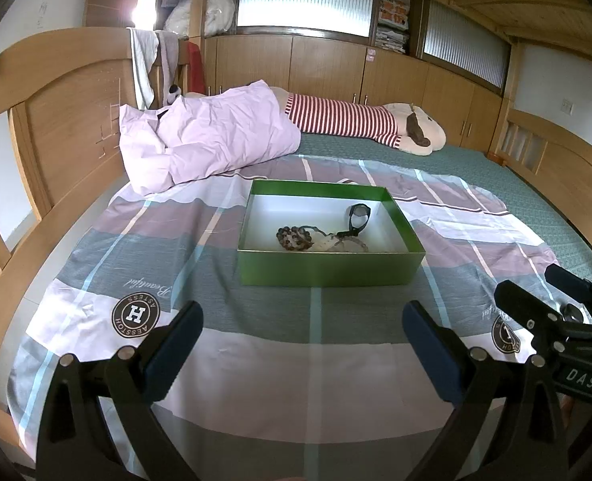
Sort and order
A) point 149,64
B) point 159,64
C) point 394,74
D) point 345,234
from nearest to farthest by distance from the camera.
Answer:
point 345,234, point 149,64, point 159,64, point 394,74

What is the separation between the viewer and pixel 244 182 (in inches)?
23.58

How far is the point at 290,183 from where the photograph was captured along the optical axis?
1.545ft

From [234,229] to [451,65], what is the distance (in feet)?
5.073

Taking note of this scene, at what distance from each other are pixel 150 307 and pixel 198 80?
43.45 inches

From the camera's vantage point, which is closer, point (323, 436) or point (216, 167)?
point (323, 436)

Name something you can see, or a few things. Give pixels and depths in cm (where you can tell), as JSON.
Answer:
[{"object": "green box", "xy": [329, 268], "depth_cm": 33.8}, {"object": "dark beaded bracelet", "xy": [296, 236]}, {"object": "pink pillow", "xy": [218, 135], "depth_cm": 58.4}]

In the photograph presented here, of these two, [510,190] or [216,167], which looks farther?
[510,190]

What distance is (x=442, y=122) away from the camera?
117.3cm

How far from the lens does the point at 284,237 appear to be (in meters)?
0.442

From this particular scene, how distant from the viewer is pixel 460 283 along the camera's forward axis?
37.9 centimetres

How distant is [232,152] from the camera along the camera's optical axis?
60.4 centimetres

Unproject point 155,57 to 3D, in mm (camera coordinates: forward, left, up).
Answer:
(534, 468, 591)

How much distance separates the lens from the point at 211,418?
0.667ft

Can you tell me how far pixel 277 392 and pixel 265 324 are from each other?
0.095m

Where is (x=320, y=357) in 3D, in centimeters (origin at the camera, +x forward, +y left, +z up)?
(27.9, -2.9, -14.5)

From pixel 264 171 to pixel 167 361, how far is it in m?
0.629

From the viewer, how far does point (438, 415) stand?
206 mm
